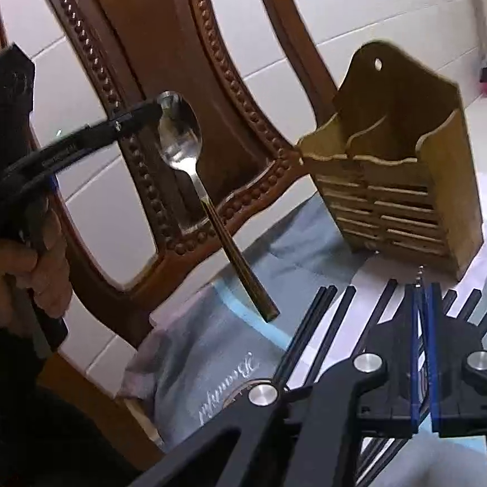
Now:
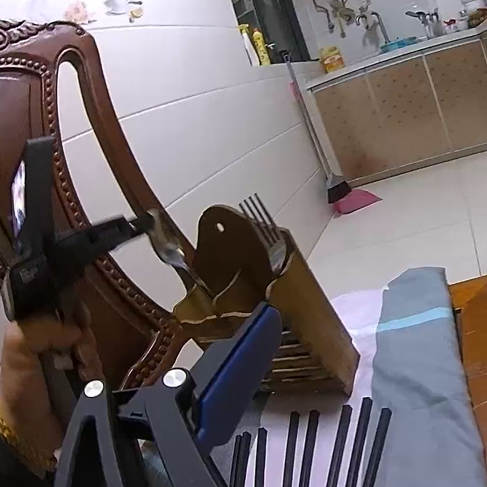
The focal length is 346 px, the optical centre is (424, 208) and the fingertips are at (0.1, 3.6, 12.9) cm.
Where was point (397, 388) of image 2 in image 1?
out of view
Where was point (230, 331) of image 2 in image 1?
[357, 176]
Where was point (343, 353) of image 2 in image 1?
[469, 233]
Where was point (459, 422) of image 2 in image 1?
out of view
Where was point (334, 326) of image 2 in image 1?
[471, 203]
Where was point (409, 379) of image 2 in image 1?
out of view
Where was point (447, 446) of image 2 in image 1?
out of view
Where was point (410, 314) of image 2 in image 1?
out of view
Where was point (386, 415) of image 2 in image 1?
out of view
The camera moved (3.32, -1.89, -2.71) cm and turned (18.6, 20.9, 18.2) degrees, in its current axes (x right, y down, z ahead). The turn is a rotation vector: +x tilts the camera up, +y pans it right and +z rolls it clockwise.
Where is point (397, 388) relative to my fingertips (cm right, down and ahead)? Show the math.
Same point in image 1: out of view, so can't triangulate
Depth by eye ≈ 27.7 cm
Right of the camera ≈ -2.4 cm
Down from the camera ≈ 16.1 cm
Offset = (right, down, depth) - fingertips = (-2.4, 16.1, 27.7) - (0.1, 3.6, 12.9) = (-2.5, 12.5, 14.8) cm
Between the fingers? no
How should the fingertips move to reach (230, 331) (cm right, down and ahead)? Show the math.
Same point in image 1: (357, 176)
Lens distortion: too large to triangulate
Depth by eye ≈ 25.5 cm
Right of the camera ≈ -17.1 cm
Down from the camera ≈ 10.9 cm
Offset = (right, down, depth) - fingertips = (-17.1, 10.9, 25.5) - (0.1, 3.6, 12.9) = (-17.2, 7.3, 12.6) cm
Between the fingers? no
